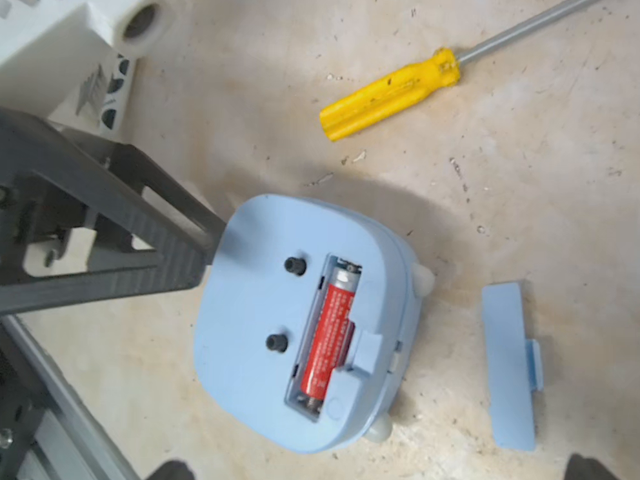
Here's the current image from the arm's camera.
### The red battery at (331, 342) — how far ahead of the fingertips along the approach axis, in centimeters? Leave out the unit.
6.2

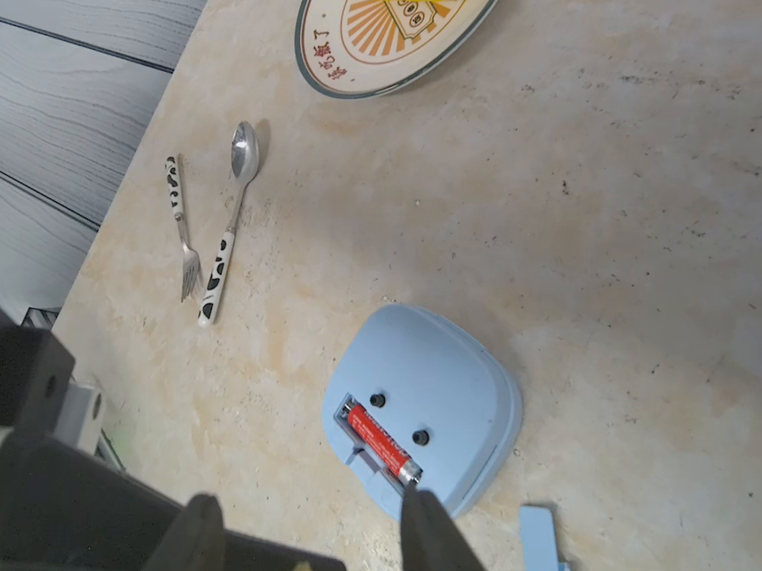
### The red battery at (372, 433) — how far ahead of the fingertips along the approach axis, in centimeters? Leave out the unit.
11.8

